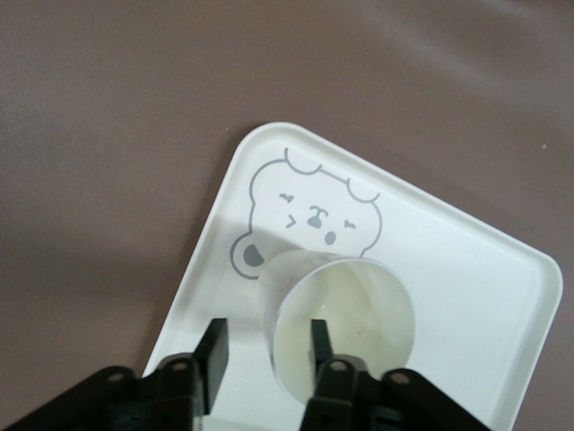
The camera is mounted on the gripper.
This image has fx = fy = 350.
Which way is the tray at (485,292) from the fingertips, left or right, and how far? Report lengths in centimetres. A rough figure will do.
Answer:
Right 17 centimetres.
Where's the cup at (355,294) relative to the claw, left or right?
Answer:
Right.
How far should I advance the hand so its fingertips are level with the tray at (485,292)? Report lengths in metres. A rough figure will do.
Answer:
Around 0.12 metres.
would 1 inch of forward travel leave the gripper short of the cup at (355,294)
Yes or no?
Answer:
Yes.
